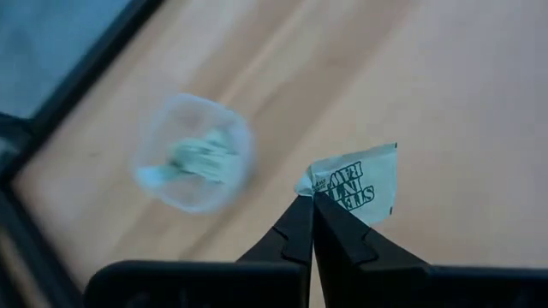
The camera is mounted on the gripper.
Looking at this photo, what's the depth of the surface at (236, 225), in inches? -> 9.9 in
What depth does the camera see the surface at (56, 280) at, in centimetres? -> 26.7 cm
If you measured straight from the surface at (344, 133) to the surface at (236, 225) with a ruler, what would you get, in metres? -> 0.128 m
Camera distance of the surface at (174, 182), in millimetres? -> 219 mm
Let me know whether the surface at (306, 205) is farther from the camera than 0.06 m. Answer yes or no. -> yes
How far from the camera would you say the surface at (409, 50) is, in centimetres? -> 25.1 cm
